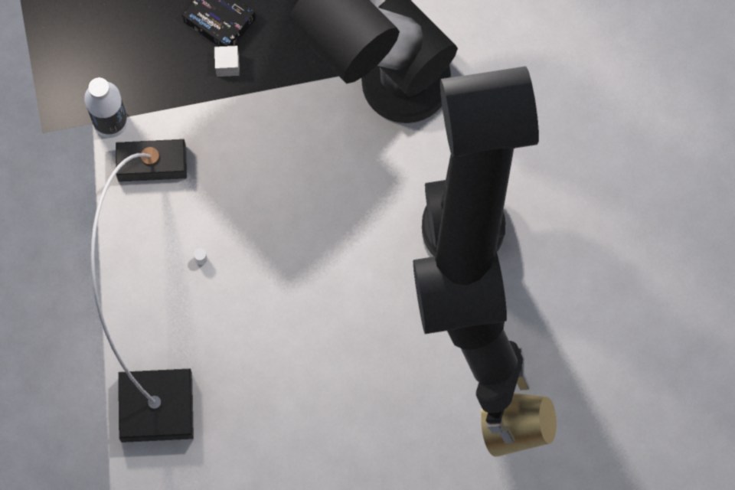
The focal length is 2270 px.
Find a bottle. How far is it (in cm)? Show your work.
Pixel: (106, 108)
Opposite edges: (88, 113), (122, 102)
Span in pixels = sqrt((122 - 88)**2 + (113 - 102)**2) = 36 px
Real span ~ 5.3 cm
Depth = focal length * real span / span in pixels = 2270 * 5.3 / 36 = 334.2 cm
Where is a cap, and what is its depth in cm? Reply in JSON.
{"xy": [200, 256], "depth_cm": 344.9}
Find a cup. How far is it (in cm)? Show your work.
Pixel: (523, 425)
Opposite edges: (481, 430), (555, 412)
Span in pixels = sqrt((555 - 481)**2 + (430 - 412)**2) = 76 px
Real span ~ 10.4 cm
Depth = focal length * real span / span in pixels = 2270 * 10.4 / 76 = 310.6 cm
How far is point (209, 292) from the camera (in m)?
3.458
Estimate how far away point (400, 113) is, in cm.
350.5
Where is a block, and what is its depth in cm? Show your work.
Pixel: (227, 61)
Opposite edges: (226, 47), (227, 75)
Span in pixels = sqrt((227 - 226)**2 + (75 - 47)**2) = 28 px
Real span ~ 4.4 cm
Depth = focal length * real span / span in pixels = 2270 * 4.4 / 28 = 356.7 cm
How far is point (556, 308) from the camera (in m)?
3.442
